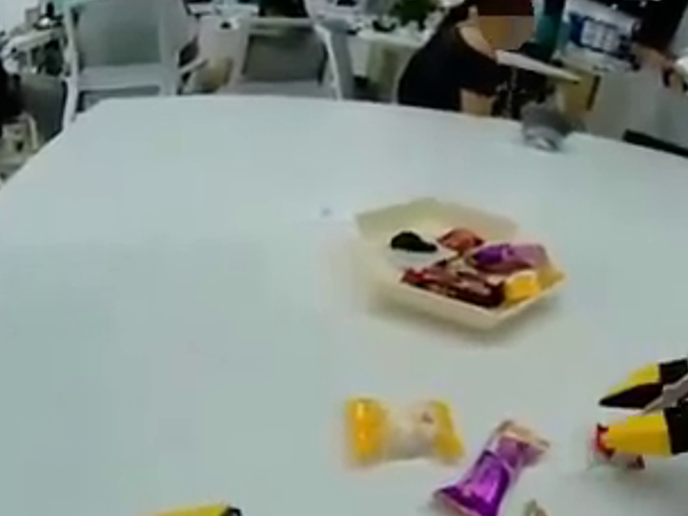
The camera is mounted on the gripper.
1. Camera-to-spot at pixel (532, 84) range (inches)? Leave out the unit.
146.1
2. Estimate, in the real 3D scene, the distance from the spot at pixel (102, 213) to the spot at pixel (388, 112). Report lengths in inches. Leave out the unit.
26.9
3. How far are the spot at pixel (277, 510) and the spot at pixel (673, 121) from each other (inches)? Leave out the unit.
62.9
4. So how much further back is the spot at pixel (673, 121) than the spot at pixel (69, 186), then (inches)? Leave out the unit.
26.1
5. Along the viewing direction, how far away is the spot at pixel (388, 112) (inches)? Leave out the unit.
40.4
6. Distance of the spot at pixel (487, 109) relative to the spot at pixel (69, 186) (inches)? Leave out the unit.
38.7
